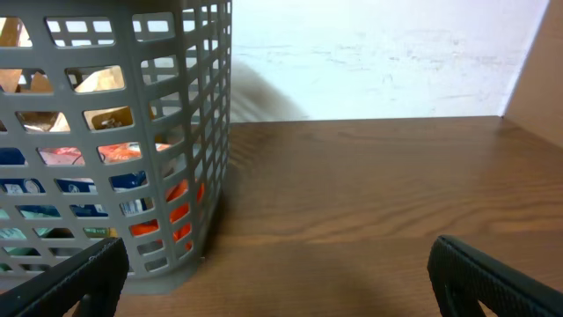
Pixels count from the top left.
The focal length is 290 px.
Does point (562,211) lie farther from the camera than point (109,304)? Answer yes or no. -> yes
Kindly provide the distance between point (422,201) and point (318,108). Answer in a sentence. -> Point (318,108) lies at a distance from point (422,201) of about 30.7cm.
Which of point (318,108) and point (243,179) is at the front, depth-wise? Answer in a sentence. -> Depth-wise, of point (318,108) and point (243,179), the nearer is point (243,179).
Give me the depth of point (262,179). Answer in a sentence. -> Point (262,179) sits 44.1cm from the camera.
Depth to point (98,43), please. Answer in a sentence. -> Along the camera's viewing axis, point (98,43) is 39.2cm out.
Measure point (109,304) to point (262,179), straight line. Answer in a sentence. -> In the real scene, point (109,304) and point (262,179) are separated by 35.8cm, point to point.
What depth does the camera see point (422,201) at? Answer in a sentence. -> The range from the camera to point (422,201) is 39.0cm.
